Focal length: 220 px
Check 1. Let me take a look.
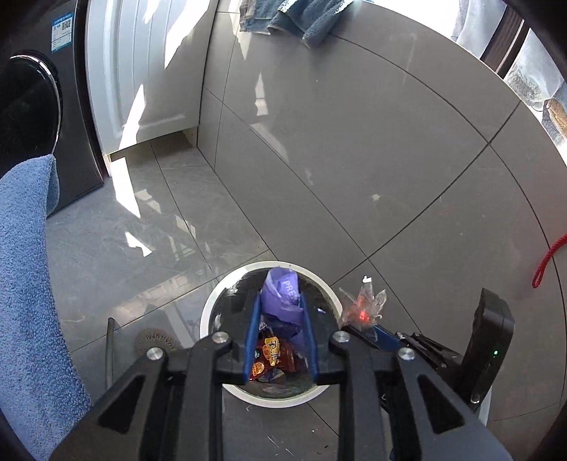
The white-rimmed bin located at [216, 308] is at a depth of 32.7 centimeters.
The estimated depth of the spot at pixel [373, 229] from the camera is 35.8 centimeters.
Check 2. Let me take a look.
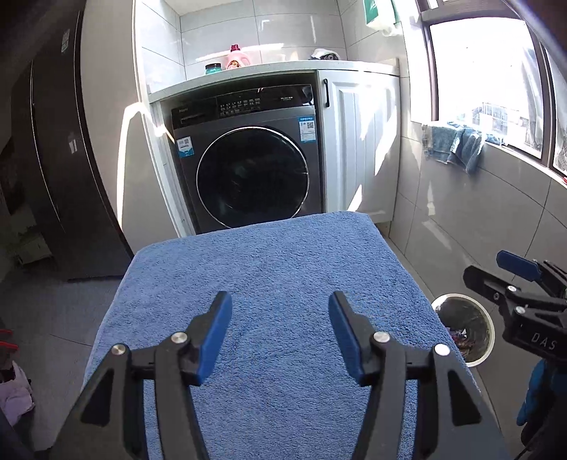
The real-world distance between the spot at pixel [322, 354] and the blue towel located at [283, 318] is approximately 8.1 centimeters.
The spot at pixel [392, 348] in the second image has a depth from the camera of 6.8 centimeters.
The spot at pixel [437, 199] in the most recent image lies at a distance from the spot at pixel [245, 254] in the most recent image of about 78.4 centimeters.
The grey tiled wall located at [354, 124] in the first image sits 29.7 centimeters from the camera.
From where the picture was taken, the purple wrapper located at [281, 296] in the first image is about 10.8 centimeters away.
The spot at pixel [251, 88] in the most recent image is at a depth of 71.9 centimeters.
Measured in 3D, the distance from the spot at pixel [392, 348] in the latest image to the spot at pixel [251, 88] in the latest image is 93.0 centimeters.
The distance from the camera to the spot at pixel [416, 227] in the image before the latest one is 28.7 centimeters.
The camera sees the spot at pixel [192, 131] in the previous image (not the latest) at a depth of 80.7 centimeters.
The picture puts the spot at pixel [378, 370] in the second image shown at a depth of 6.1 centimeters.
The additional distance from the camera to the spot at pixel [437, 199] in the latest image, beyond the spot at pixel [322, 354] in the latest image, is 45.9 centimeters.
